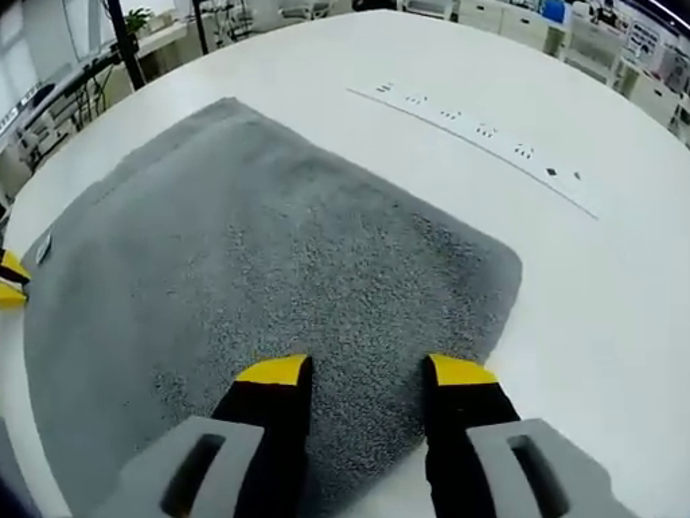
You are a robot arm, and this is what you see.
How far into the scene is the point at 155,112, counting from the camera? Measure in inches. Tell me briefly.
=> Close to 12.5in.
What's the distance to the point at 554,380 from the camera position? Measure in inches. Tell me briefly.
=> Approximately 4.5in.
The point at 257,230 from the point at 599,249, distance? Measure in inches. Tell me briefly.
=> Around 9.8in.
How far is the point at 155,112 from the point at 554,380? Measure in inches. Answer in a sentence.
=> The distance is about 21.1in.
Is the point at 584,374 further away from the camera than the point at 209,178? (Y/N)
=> N.
